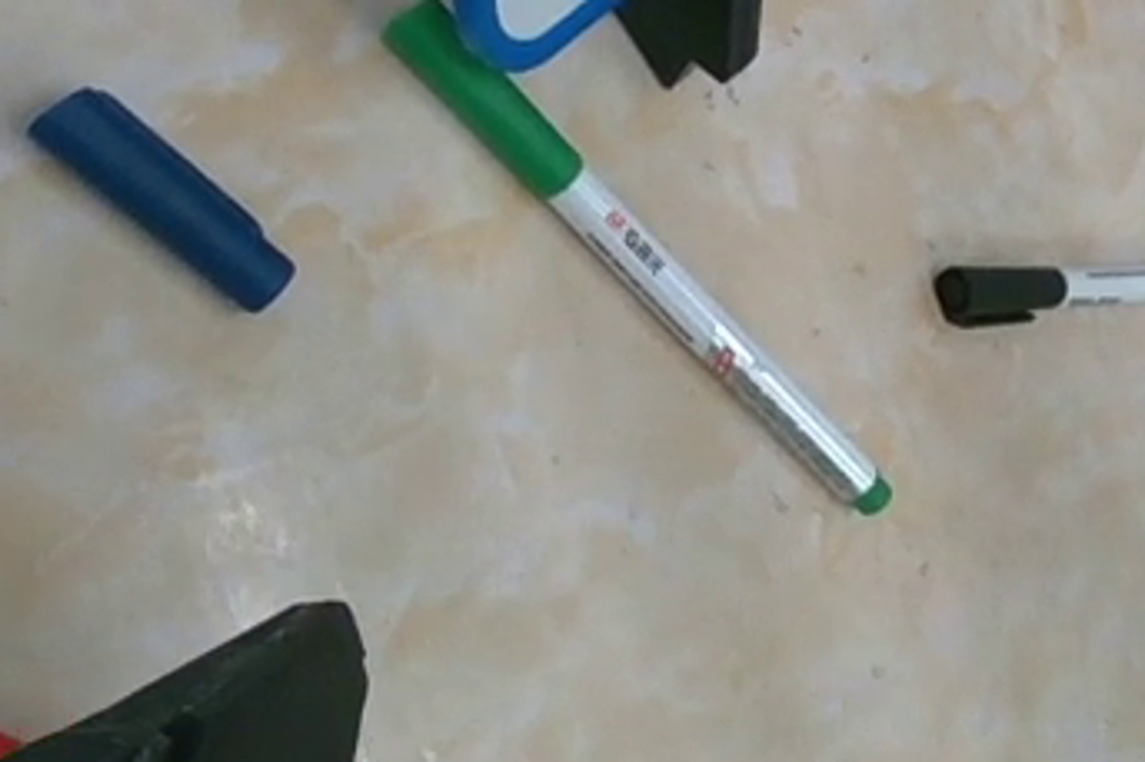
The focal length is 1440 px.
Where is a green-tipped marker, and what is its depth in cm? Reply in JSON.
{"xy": [467, 81], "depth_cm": 25.5}
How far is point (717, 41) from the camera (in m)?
0.280
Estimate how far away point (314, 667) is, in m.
0.131
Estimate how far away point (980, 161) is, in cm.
36.6
